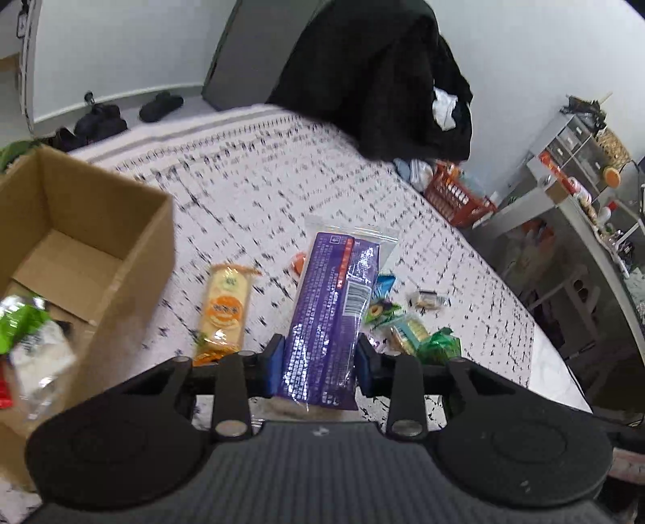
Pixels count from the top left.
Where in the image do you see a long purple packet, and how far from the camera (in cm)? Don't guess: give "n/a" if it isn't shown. (331, 318), 14.9 centimetres
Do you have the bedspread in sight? Yep
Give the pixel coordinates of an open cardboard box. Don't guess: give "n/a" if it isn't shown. (133, 258)
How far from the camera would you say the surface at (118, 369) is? About 15.2 centimetres from the camera.
